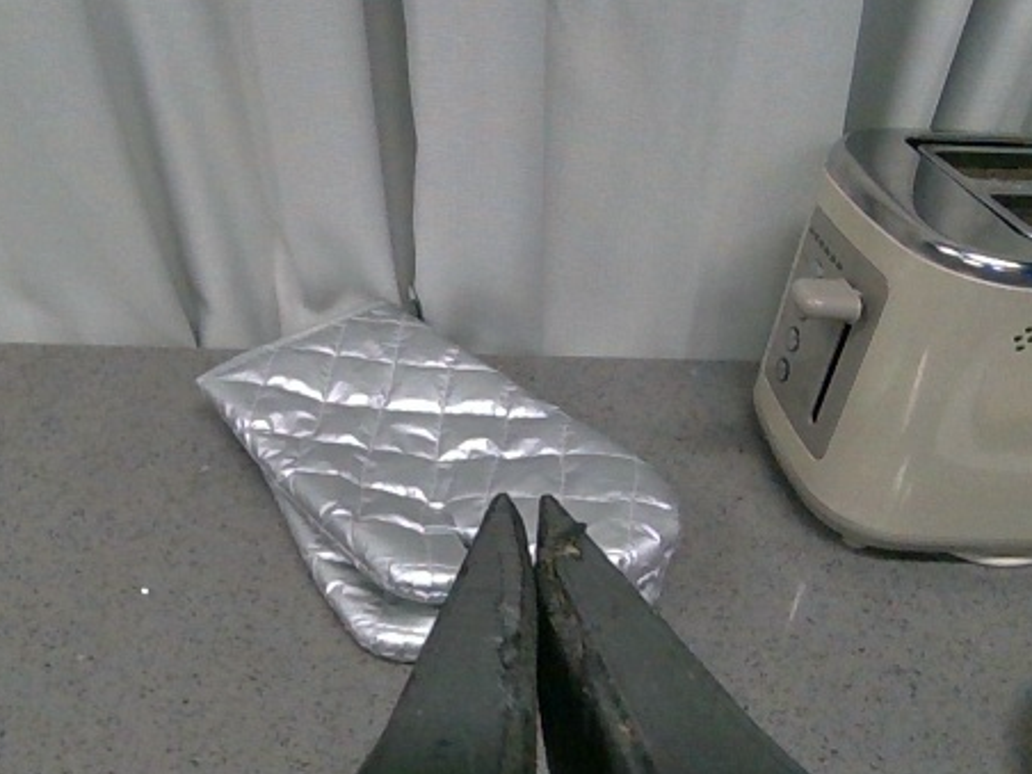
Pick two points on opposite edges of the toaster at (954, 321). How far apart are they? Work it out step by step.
Real size: about 23.0 cm
Endpoints: (954, 135), (954, 553)
Size in the image = 553 - 135 = 418 px
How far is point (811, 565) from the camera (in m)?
0.488
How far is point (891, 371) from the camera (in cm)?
43.3
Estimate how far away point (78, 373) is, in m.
0.615
